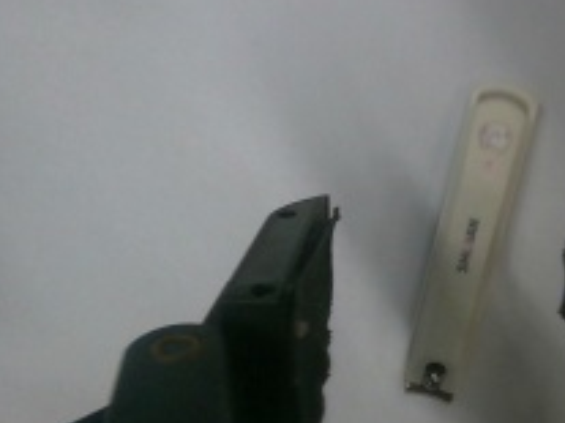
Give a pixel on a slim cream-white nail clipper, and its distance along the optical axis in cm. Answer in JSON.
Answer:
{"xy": [479, 225], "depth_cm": 12.4}

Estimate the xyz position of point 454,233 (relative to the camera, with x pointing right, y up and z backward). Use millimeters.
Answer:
(38, -5, -126)

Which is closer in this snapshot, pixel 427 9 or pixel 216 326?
pixel 216 326

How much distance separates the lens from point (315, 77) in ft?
0.471

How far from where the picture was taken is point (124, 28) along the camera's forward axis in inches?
6.14

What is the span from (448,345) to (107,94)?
10.2 centimetres

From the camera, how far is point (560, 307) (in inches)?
4.90

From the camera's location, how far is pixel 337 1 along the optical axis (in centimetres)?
14.3

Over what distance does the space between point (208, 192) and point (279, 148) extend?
2.0 centimetres

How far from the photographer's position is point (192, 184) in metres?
0.150

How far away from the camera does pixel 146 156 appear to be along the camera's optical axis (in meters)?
0.154

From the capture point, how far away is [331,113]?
0.467 feet

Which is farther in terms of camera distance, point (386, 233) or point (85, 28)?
point (85, 28)

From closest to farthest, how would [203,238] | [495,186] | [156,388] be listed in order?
[156,388]
[495,186]
[203,238]

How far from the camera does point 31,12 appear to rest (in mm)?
162

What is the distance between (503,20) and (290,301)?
96 millimetres

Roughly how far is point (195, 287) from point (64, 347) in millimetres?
36

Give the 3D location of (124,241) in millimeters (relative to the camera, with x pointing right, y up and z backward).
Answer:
(-38, -7, -154)
